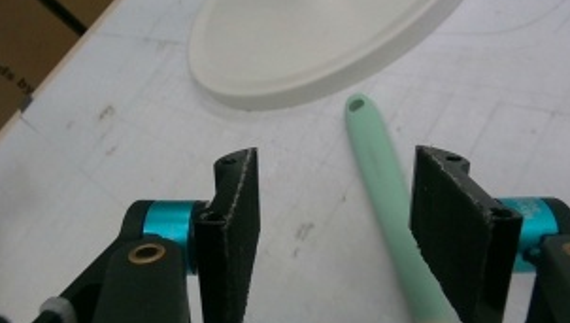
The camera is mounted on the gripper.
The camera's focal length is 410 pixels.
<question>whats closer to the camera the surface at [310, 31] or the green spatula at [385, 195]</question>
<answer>the green spatula at [385, 195]</answer>
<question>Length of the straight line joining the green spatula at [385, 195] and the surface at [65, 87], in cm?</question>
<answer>around 39.1 cm</answer>
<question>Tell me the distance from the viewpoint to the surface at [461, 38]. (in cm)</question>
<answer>around 18.2 cm</answer>
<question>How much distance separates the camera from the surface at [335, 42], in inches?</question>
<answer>around 8.3 in</answer>
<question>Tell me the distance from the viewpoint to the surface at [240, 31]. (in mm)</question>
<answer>around 270 mm</answer>
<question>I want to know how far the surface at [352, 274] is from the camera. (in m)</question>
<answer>around 0.149 m</answer>
